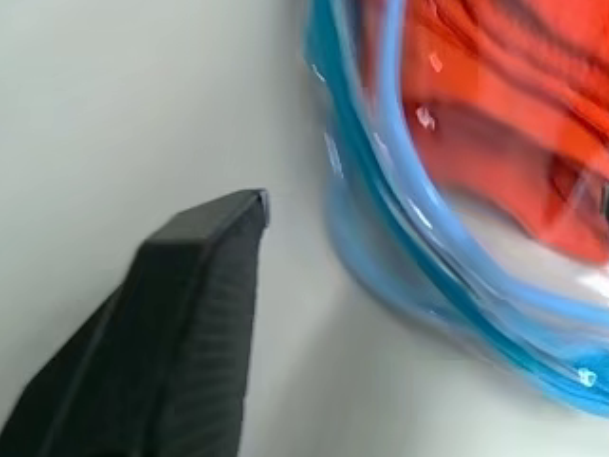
Input: If you measured straight from the surface at (118, 317) to the surface at (86, 330) with a ruler, what would you get? Use cm.
Output: 0.3
Input: If you measured straight from the surface at (594, 165) to the surface at (511, 226) with a ruler, what would you get? Use cm.
Output: 2.1
Input: If you measured straight from the surface at (418, 63) to the surface at (80, 363) with a ruler, what would you get? Use cm.
Output: 9.2
Input: From the camera, how far is the surface at (587, 54)? Use cm.
Output: 14.2
Input: Give the depth of the surface at (418, 63) relative to the camera. Use cm.
Output: 14.0
Input: what depth is the surface at (511, 226) at
Use cm.
Output: 14.8
Input: So how far away from us is the surface at (118, 317) in this picture? Use cm.
Output: 7.2
